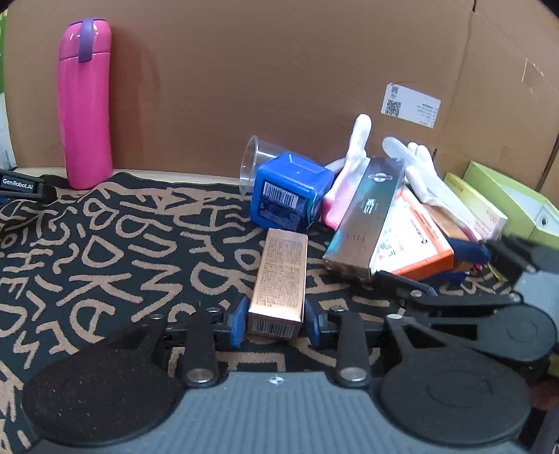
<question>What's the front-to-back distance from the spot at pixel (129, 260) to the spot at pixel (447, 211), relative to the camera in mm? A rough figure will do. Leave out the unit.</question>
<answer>59</answer>
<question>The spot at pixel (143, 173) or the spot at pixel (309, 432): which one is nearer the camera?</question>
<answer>spot at pixel (309, 432)</answer>
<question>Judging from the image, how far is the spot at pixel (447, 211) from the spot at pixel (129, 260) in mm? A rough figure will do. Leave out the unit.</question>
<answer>267</answer>
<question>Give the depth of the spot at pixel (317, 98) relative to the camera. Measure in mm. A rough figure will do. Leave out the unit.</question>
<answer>232</answer>
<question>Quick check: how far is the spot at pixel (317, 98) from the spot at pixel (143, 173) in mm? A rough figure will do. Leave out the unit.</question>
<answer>201</answer>
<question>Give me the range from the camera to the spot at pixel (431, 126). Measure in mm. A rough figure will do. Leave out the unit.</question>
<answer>254</answer>
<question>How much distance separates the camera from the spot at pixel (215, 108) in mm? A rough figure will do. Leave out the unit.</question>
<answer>231</answer>
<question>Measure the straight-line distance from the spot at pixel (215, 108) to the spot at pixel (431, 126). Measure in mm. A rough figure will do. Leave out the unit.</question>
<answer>251</answer>
